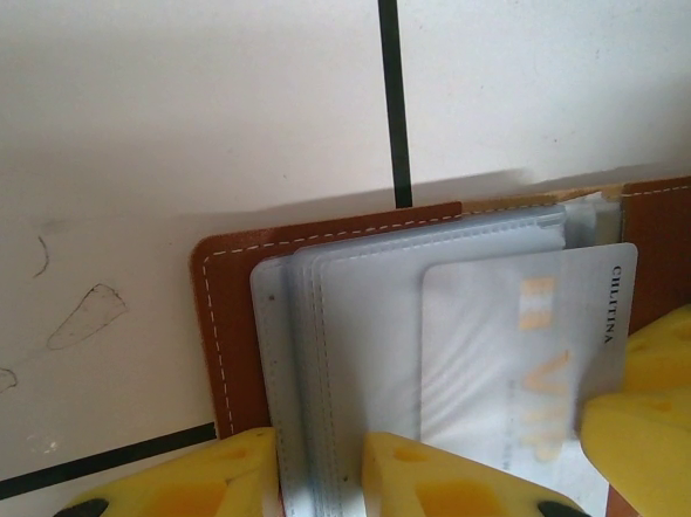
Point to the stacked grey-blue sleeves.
(351, 339)
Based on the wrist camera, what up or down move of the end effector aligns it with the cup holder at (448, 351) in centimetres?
Can't see any cup holder.
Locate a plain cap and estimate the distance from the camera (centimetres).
Not visible.
